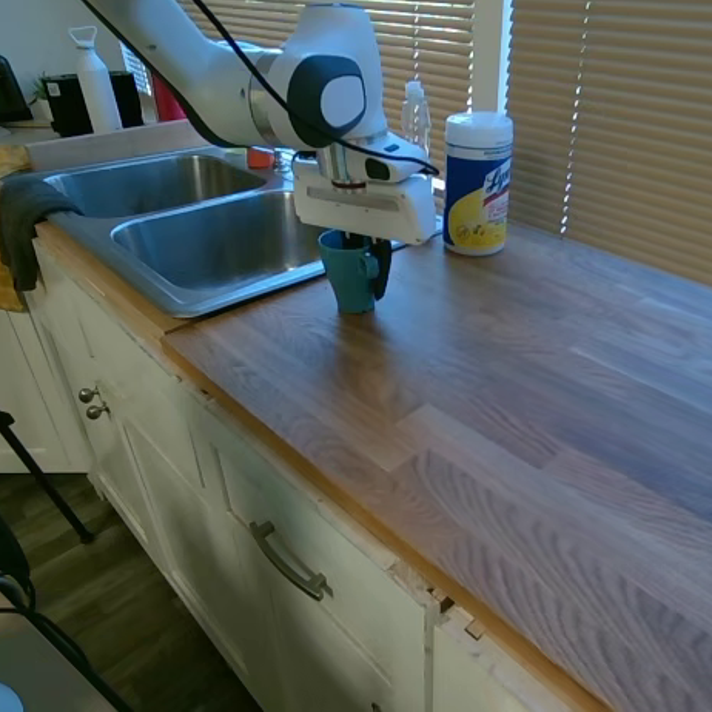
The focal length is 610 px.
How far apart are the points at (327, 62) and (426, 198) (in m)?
0.181
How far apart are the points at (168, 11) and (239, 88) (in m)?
0.083
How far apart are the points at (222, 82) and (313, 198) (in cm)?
19.8
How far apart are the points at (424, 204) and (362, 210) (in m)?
0.085
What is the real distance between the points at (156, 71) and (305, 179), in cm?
21.9
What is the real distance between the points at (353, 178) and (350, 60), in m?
0.126
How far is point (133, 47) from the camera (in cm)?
53.9
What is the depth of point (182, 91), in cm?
59.3
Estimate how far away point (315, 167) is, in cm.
75.0
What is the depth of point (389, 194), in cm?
69.6
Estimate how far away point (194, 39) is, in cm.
57.8
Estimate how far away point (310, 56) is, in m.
0.564
